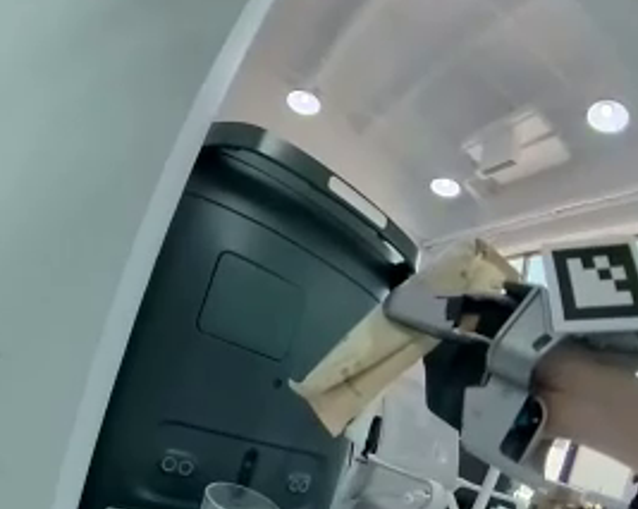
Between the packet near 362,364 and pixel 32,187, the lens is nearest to pixel 32,187.
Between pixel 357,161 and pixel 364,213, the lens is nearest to pixel 364,213.
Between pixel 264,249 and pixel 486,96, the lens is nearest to pixel 264,249.
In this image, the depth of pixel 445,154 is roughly 661 cm.
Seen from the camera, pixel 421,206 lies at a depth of 733 cm.
